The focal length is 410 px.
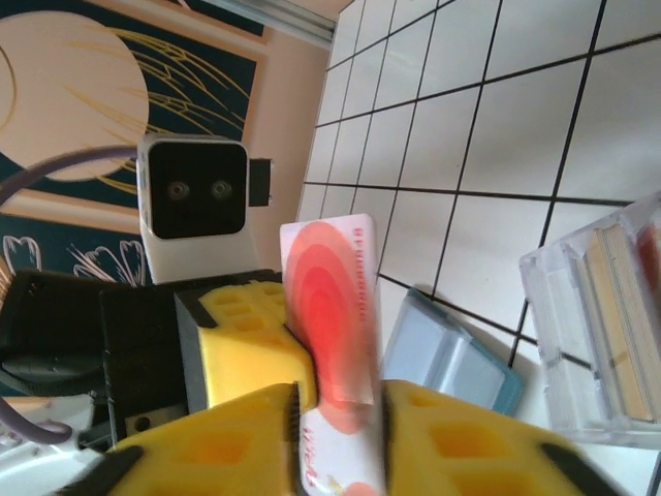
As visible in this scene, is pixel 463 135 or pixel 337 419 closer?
pixel 337 419

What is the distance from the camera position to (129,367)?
0.528 feet

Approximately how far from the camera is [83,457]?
28.6cm

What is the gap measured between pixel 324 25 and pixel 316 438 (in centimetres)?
80.3

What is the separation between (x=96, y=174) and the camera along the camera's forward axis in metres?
0.679

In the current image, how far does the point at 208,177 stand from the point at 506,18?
0.319 metres

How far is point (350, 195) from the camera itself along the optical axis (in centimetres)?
56.6

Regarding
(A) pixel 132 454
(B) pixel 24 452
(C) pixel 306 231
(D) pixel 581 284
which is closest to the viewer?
(A) pixel 132 454

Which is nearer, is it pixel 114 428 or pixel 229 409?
pixel 229 409

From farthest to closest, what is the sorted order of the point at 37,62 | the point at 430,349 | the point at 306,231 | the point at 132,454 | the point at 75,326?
the point at 37,62 → the point at 430,349 → the point at 75,326 → the point at 306,231 → the point at 132,454

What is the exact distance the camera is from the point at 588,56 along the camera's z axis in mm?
277

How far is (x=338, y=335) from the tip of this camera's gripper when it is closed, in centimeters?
1.5

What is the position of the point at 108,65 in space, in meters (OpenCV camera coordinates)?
(-0.361, -0.305, 0.660)

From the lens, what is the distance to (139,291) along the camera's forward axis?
0.533 ft

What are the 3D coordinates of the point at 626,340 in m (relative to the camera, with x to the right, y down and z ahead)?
(0.153, 0.046, 0.209)

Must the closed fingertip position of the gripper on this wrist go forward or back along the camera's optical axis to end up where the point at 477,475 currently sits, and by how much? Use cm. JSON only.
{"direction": "back", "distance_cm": 3.6}

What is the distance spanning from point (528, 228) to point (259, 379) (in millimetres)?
254

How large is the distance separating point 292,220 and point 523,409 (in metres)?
0.557

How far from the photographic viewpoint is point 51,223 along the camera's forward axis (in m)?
0.665

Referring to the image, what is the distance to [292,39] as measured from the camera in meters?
0.766

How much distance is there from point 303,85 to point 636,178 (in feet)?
2.156

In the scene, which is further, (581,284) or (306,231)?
(581,284)

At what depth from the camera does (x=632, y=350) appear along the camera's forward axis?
205 millimetres

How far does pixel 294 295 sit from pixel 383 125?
0.447 m

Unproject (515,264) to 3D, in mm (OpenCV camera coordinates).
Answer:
(140, 9, 306)

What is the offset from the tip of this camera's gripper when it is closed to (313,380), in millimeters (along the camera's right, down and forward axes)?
(-7, 0, 17)

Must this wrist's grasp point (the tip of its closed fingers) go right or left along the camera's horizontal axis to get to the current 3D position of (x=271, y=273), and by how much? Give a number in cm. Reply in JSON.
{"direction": "left", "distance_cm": 2.8}
